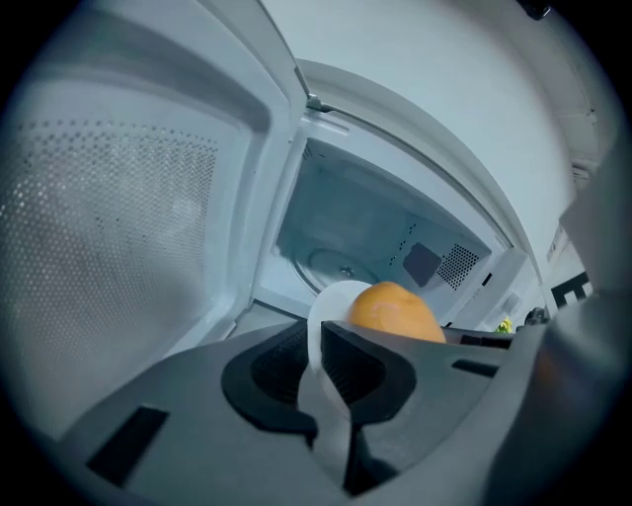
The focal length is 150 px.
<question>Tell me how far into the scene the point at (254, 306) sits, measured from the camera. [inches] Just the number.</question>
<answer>8.0</answer>
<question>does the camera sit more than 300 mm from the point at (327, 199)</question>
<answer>Yes.</answer>
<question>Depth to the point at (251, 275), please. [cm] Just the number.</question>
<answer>16.1</answer>
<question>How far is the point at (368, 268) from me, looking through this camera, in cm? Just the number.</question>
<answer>37.6</answer>
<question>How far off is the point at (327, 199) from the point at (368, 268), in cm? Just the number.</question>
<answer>21.5</answer>
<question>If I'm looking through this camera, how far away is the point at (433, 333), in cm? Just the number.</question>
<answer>8.8</answer>
